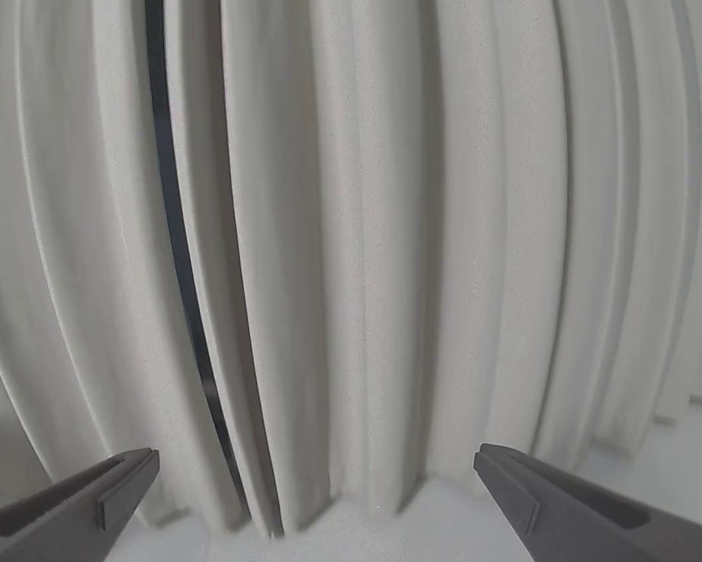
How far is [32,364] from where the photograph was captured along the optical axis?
476mm

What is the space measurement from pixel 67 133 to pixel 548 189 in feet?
2.379

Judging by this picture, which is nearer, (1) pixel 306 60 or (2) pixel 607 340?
(1) pixel 306 60

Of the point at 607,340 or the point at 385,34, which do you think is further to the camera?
the point at 607,340

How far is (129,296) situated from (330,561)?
0.601 meters

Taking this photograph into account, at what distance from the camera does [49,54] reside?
0.340m

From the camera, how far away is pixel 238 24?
0.353m

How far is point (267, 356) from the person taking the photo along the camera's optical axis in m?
0.480

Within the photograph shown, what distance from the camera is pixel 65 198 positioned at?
40.4 centimetres

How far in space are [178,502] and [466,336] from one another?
2.211ft

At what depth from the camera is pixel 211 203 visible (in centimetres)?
40.5

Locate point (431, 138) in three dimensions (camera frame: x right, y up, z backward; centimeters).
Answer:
(12.1, 20.8, -48.4)

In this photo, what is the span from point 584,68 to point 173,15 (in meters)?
0.599

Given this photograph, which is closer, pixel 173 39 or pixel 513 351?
pixel 173 39

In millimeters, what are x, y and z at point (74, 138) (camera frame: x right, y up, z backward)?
(-412, 218, -397)

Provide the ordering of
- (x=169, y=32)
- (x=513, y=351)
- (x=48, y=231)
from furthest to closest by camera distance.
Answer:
(x=513, y=351) > (x=48, y=231) > (x=169, y=32)

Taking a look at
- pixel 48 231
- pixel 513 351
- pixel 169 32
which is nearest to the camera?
pixel 169 32

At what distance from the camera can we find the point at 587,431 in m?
0.620

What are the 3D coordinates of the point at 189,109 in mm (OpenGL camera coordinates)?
(-189, 207, -358)

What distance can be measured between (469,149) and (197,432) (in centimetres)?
62.4

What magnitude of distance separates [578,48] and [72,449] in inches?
47.42

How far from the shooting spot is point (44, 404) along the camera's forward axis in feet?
1.630

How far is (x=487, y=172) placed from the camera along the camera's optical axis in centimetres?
49.7
